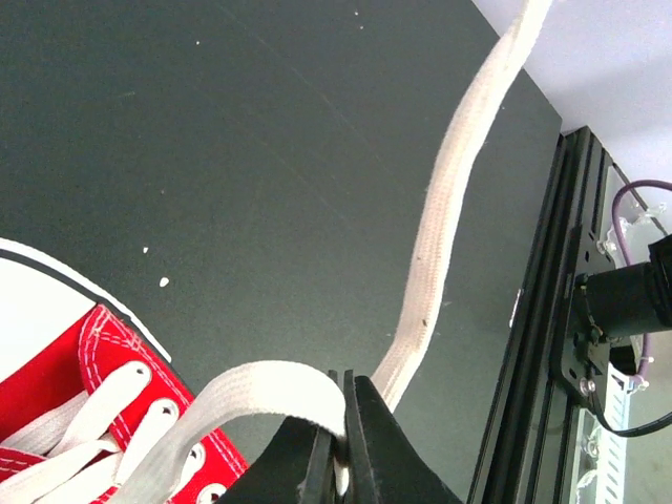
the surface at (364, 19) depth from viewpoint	14.0 inches
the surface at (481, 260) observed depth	13.4 inches
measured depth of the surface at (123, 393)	5.0 inches
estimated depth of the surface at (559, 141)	22.0 inches
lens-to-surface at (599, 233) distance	19.3 inches
